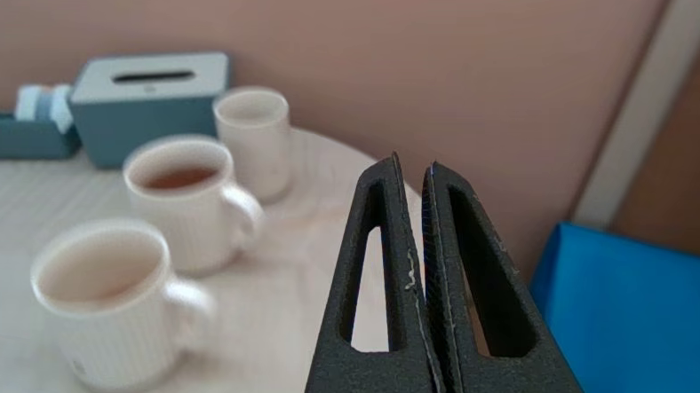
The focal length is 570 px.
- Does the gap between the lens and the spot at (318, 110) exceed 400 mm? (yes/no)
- yes
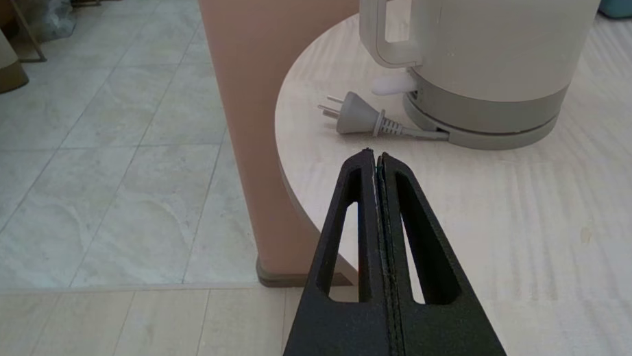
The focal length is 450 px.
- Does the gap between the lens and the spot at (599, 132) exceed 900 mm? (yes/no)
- no
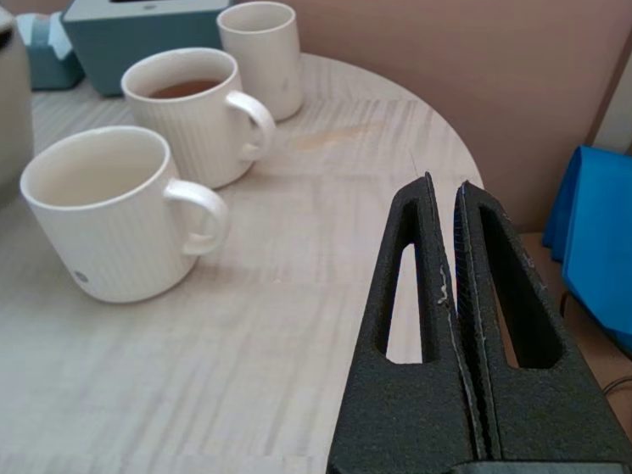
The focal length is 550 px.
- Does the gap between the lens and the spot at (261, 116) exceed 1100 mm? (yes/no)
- no
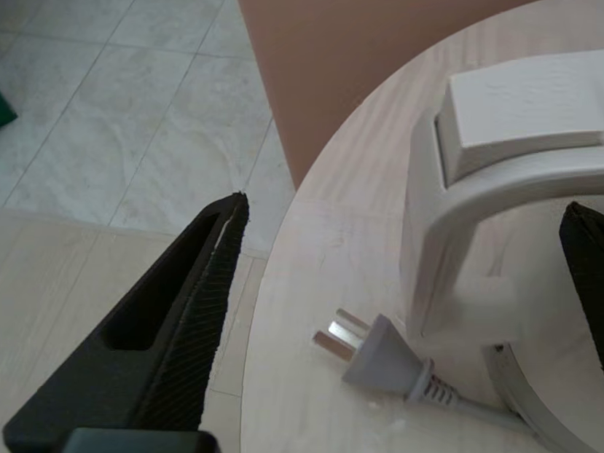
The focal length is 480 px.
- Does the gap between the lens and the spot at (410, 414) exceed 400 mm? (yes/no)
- no
